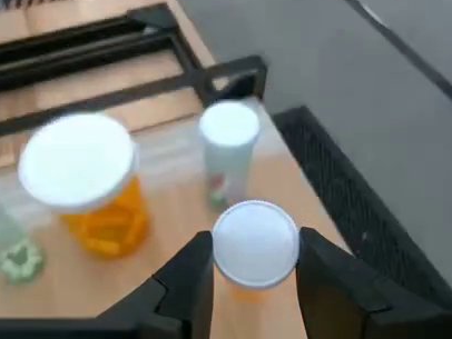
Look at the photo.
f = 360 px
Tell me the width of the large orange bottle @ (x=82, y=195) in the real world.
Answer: Roughly 3.8 cm.
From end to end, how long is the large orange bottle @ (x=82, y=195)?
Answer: Somewhere around 7.1 cm.
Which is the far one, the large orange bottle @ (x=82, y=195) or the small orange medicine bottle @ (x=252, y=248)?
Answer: The large orange bottle is deeper.
